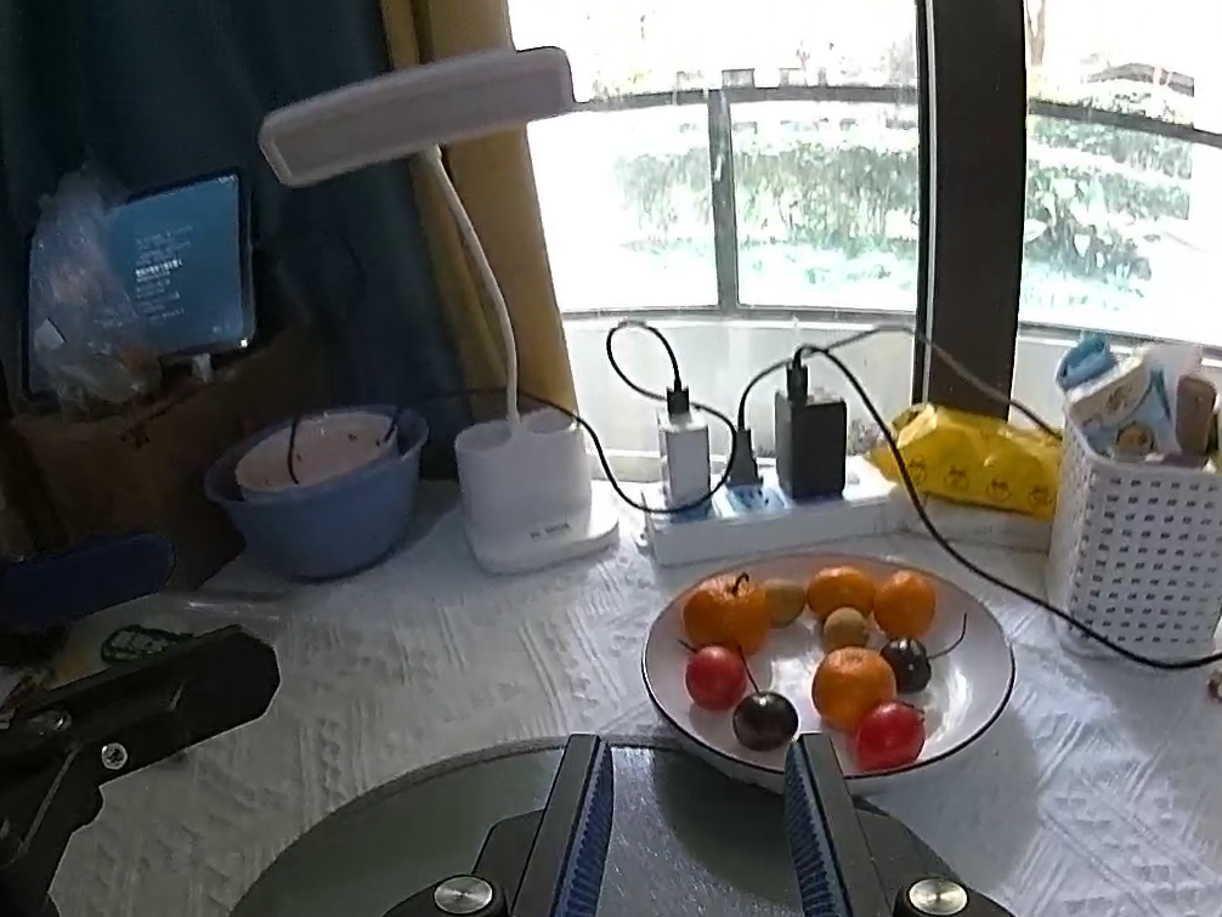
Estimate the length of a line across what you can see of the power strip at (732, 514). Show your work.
Physical size ≈ 17.6 cm
Endpoints: (642, 531), (897, 485)
Size in the image = √((897 − 642)² + (531 − 485)²) = 259 px
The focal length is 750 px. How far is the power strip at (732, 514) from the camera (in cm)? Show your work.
Depth = focal length × physical size / size in the image = 750 × 17.6 / 259 = 51.0 cm
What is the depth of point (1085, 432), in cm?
34.1
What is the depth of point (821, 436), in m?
0.471
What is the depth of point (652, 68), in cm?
144.8
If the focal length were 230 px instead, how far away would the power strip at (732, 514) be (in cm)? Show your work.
Depth = focal length × physical size / size in the image = 230 × 17.6 / 259 = 15.6 cm
